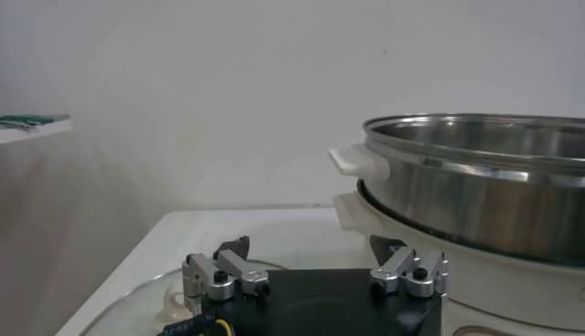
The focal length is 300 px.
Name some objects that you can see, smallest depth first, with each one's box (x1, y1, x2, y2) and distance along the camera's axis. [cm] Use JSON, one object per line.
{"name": "stainless steel steamer pot", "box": [330, 114, 585, 266], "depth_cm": 19.8}
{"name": "white electric cooker base", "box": [334, 192, 585, 336], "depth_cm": 21.8}
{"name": "green object", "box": [0, 115, 54, 130], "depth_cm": 41.7}
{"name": "white shelf", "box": [0, 116, 72, 144], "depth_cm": 49.0}

